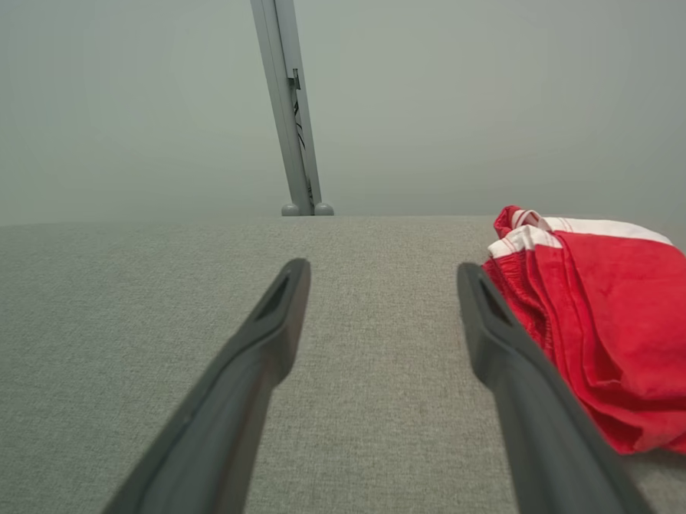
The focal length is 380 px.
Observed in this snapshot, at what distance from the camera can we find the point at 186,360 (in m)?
0.298

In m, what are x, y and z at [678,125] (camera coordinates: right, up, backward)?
(0.570, 0.226, -0.562)

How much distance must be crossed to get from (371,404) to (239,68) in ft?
2.040

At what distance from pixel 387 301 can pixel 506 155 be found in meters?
0.477

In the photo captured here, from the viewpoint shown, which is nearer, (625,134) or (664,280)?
(664,280)

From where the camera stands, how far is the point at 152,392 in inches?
10.95

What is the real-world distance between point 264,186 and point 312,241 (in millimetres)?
398

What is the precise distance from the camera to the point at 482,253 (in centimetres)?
37.6

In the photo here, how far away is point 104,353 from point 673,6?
2.703ft

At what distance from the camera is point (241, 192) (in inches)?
31.60

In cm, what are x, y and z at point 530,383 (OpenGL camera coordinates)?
(3.5, -2.4, -6.7)

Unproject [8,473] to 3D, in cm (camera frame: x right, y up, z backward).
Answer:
(-20.6, -13.4, -24.5)

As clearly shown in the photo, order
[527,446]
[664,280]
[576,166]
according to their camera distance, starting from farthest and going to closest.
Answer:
1. [576,166]
2. [664,280]
3. [527,446]

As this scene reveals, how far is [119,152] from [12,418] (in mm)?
652

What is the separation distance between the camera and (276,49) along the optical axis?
637mm

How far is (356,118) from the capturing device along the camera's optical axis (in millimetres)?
675

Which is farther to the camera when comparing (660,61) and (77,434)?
(660,61)

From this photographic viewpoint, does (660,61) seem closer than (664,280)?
No

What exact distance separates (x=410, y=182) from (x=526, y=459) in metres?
0.696

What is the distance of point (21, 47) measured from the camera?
2.324 ft

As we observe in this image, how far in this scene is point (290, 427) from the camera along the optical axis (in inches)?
9.54

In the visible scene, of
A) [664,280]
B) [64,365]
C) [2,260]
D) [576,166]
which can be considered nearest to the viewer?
[664,280]

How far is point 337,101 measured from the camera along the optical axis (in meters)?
0.664
